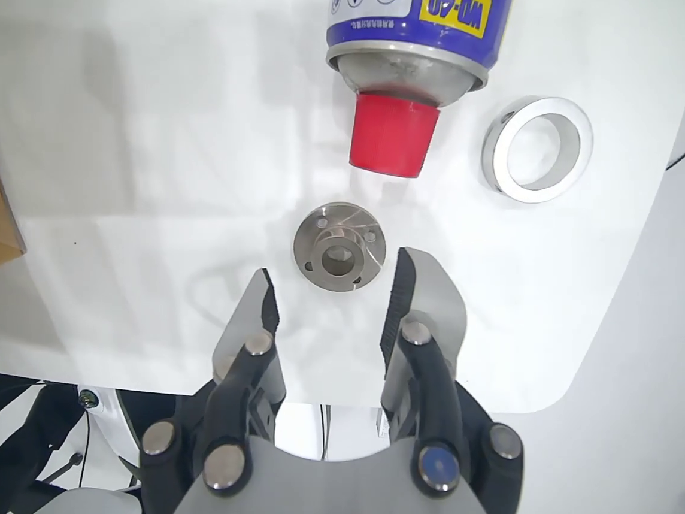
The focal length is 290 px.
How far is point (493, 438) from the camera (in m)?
0.07
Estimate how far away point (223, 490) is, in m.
0.05
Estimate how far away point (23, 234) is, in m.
0.20
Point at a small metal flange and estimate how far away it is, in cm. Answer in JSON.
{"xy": [339, 247], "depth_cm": 17.7}
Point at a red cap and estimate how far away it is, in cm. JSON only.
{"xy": [393, 132], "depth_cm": 11.2}
